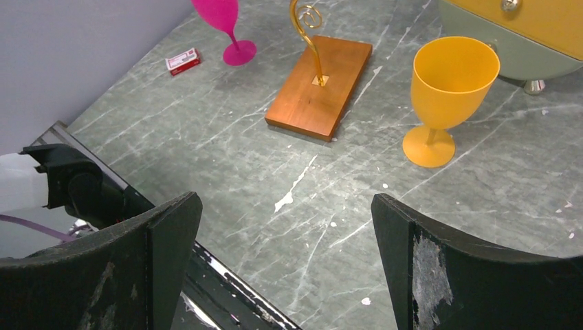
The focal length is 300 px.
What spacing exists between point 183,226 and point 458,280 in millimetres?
106

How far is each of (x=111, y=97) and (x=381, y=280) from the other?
2.110 feet

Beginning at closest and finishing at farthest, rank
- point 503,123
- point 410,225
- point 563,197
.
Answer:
point 410,225
point 563,197
point 503,123

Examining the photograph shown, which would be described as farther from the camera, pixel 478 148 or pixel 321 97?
pixel 321 97

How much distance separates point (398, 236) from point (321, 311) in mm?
305

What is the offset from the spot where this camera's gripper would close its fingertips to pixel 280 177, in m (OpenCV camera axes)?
(-0.019, 0.004, 0.323)

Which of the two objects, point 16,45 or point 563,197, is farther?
point 16,45

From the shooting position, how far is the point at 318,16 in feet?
2.10

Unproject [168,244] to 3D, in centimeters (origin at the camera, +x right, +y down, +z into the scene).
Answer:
(-4.9, 3.1, 11.3)

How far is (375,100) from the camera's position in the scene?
50.8 cm

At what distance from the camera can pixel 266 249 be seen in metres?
0.42

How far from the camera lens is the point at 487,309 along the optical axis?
62 millimetres

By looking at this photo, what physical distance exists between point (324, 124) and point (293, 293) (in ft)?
0.84

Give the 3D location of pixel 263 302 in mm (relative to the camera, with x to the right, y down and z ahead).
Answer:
(-44, 183, 392)

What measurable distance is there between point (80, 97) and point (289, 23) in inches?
19.00

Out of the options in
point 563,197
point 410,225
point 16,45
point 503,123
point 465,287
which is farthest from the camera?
point 16,45

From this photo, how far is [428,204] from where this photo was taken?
1.345 ft

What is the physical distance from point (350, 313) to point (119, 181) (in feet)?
1.46

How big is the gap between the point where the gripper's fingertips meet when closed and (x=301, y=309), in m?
0.28

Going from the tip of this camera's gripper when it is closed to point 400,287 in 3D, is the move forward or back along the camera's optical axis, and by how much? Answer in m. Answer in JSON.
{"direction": "back", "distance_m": 0.039}

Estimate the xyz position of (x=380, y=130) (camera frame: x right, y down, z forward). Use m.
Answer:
(0.135, -0.054, 0.480)

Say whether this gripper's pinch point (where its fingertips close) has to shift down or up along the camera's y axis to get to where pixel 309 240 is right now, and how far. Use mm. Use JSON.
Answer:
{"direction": "down", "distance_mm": 89}

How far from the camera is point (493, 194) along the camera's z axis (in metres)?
0.40

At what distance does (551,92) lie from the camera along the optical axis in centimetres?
45.5

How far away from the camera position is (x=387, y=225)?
125 mm

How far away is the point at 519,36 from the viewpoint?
1.314 feet

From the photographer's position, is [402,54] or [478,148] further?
[402,54]
